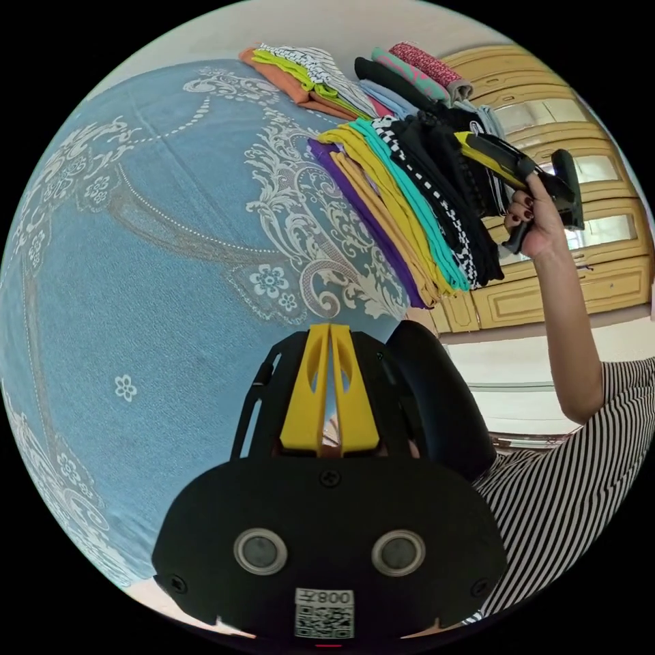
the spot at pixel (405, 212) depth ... 31.5 cm.
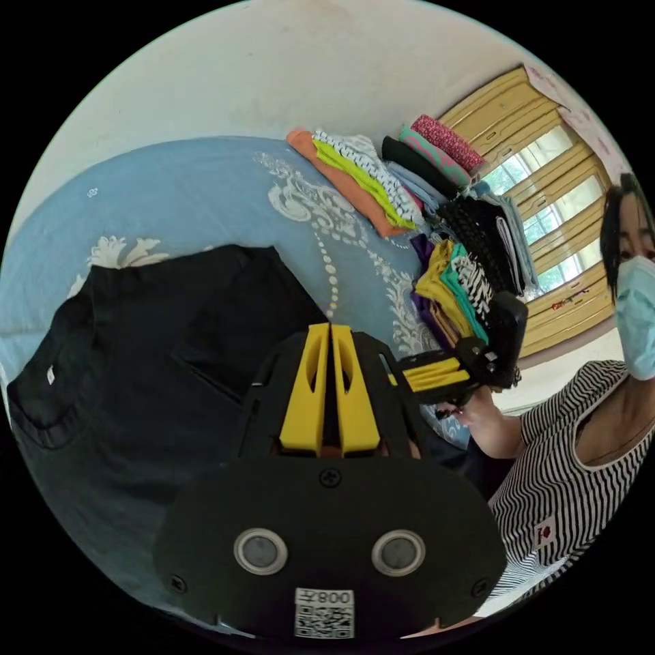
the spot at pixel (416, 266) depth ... 61.6 cm.
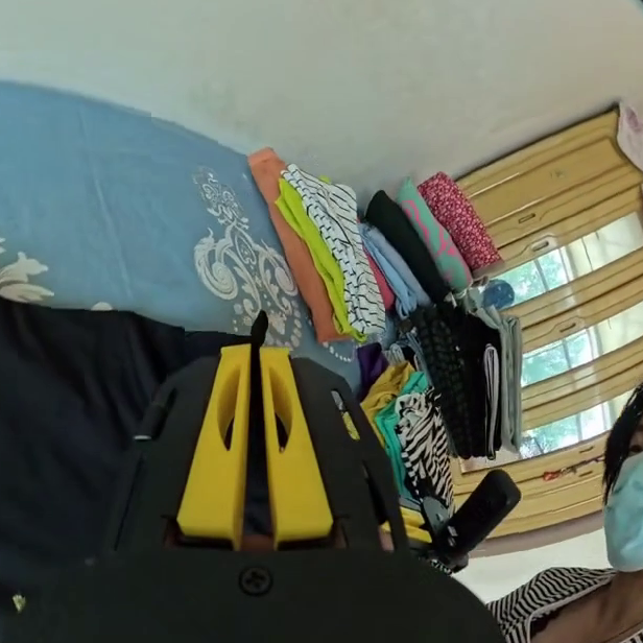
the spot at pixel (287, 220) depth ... 68.6 cm.
